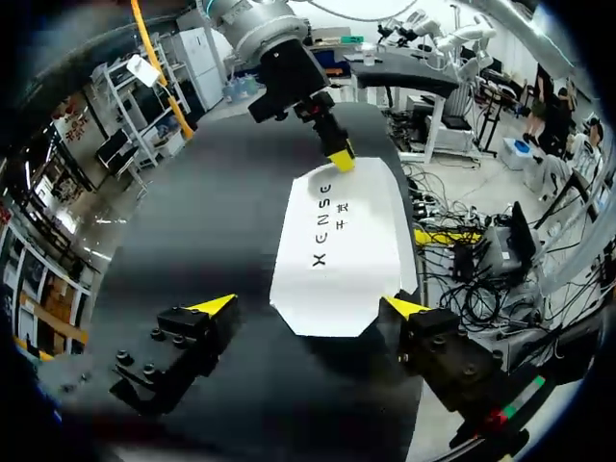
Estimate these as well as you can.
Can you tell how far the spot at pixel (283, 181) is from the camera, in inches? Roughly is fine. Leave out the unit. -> 15
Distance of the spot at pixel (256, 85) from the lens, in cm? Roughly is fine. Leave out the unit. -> 313
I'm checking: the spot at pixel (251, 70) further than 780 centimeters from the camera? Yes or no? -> No
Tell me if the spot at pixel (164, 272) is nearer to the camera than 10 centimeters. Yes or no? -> No
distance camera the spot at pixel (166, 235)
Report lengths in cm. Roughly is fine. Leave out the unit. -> 35
